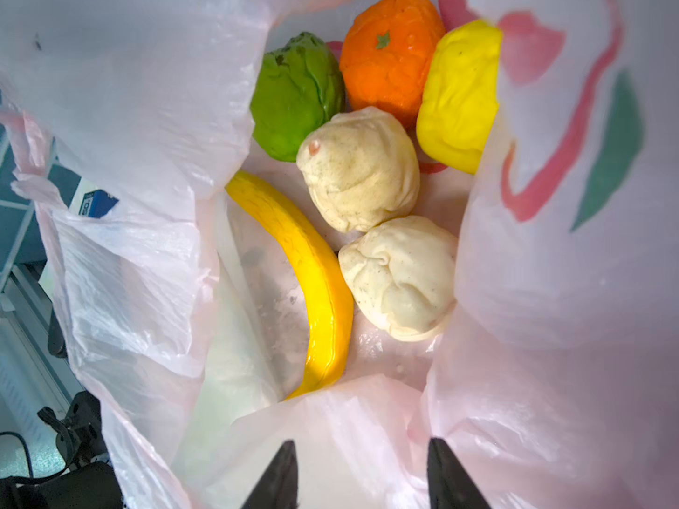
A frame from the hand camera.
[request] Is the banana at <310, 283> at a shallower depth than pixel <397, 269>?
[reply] No.
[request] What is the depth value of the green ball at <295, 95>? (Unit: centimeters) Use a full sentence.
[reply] Relative to the camera, the green ball at <295, 95> sits at a depth of 19.3 centimeters.
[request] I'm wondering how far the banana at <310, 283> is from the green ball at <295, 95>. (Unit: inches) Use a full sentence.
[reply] The direct distance between the green ball at <295, 95> and the banana at <310, 283> works out to 4.2 inches.
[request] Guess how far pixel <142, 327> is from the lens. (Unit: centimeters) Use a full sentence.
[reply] The distance from the camera to pixel <142, 327> is 15.7 centimeters.
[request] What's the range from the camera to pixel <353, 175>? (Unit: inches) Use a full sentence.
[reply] From the lens, pixel <353, 175> is about 6.1 inches away.
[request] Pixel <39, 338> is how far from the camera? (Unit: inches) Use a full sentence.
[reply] Pixel <39, 338> has a depth from the camera of 15.4 inches.
